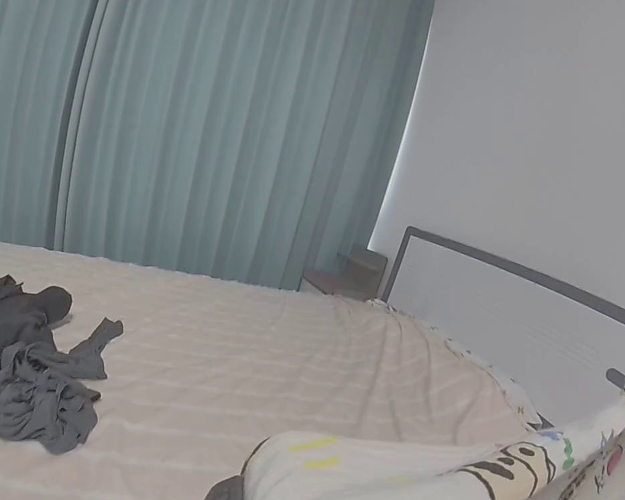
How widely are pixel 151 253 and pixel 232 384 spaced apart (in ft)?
3.748

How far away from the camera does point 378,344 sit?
1157 millimetres

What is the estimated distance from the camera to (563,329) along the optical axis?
40.12 inches

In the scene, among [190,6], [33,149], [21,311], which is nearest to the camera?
[21,311]

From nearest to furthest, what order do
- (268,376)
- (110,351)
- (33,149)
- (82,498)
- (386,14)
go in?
(82,498) → (110,351) → (268,376) → (33,149) → (386,14)

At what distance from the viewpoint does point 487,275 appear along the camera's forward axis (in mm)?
1360

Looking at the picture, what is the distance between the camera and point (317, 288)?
6.353ft

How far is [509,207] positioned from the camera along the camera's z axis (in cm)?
135.8

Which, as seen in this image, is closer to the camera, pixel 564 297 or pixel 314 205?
pixel 564 297

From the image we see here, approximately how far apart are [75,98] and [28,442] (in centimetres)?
148.6

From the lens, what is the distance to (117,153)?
144.7cm

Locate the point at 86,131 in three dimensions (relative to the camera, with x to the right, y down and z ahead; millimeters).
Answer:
(-997, -581, 1352)

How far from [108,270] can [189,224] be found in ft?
1.866

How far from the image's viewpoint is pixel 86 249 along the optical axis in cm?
146.9

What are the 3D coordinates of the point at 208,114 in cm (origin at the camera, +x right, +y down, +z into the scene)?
(-47.9, -66.7, 158.8)

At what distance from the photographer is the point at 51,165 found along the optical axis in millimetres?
1308

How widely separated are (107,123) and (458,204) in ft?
5.431

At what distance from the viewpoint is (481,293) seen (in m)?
1.367

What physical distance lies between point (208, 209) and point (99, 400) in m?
1.293

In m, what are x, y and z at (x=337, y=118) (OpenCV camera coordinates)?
(0.149, -0.721, 1.890)

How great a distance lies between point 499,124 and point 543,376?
41.61 inches

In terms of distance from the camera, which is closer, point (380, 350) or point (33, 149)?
point (380, 350)

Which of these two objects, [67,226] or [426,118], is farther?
[426,118]
